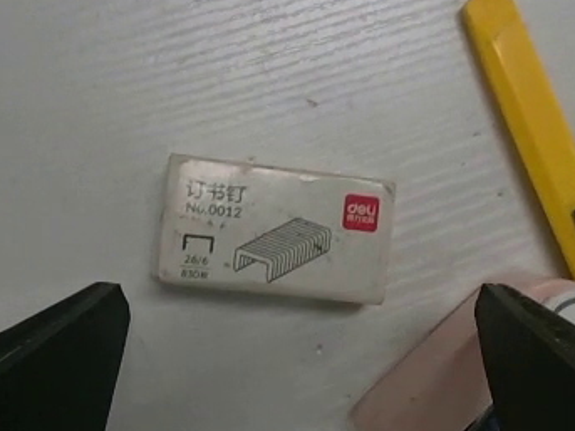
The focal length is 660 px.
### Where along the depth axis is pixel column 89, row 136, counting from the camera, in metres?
0.162 m

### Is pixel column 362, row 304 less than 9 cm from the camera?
nope

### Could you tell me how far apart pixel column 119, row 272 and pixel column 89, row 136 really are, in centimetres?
3.4 cm

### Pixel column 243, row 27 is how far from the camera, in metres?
0.166 m

